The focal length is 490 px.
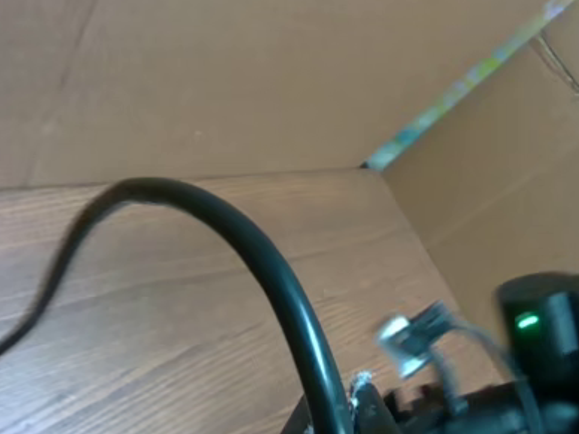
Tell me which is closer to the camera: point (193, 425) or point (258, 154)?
point (193, 425)

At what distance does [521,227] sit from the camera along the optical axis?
0.919 m

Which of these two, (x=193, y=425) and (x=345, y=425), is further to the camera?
(x=193, y=425)

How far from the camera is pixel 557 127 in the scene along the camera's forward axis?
33.63 inches

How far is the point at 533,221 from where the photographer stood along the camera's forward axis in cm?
90.0

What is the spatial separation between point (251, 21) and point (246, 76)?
93mm

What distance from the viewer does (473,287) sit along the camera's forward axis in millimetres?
1005

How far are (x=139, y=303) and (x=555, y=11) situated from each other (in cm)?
85.5

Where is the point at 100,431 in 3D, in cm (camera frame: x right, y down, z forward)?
(-19.8, 22.8, 53.1)

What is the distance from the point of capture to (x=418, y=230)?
1094 millimetres

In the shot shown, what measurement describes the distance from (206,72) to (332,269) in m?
0.413

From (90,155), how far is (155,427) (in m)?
0.341

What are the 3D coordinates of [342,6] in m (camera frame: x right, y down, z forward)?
(0.067, -0.262, 0.607)

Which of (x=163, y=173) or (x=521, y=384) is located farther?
(x=163, y=173)

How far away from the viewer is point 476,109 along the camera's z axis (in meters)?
0.968

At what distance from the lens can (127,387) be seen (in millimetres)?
571

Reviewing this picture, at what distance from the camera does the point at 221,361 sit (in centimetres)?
65.1

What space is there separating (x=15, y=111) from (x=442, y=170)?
0.794 metres

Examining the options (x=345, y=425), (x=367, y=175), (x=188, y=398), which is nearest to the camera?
(x=345, y=425)

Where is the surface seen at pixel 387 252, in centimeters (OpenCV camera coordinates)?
(20.4, 7.4, 98.9)

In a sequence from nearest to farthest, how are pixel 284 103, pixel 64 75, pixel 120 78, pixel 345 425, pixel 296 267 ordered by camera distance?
1. pixel 345 425
2. pixel 64 75
3. pixel 120 78
4. pixel 284 103
5. pixel 296 267

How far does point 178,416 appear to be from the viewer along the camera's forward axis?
58.1 centimetres

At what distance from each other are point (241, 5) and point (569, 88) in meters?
0.634
